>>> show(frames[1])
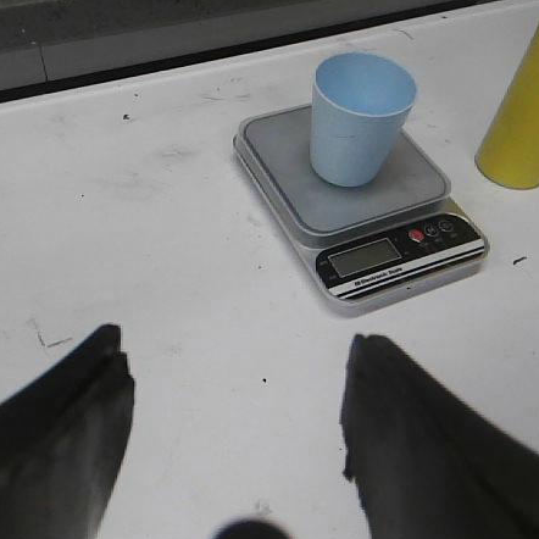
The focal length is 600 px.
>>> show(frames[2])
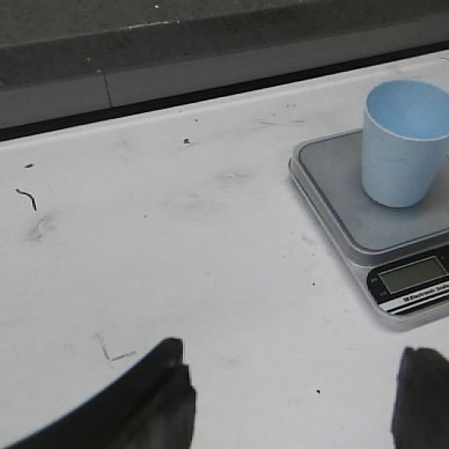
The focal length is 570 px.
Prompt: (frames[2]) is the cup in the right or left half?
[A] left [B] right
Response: [B]

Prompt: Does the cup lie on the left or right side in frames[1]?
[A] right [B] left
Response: [A]

